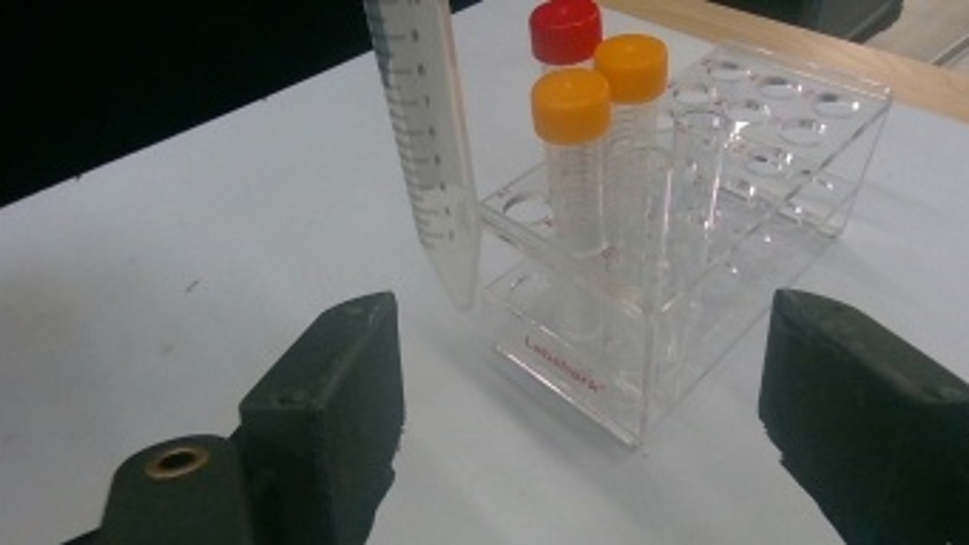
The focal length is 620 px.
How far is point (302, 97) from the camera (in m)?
0.42
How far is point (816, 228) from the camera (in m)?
0.29
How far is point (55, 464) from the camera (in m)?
0.24
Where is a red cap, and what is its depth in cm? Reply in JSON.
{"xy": [558, 41], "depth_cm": 17.4}
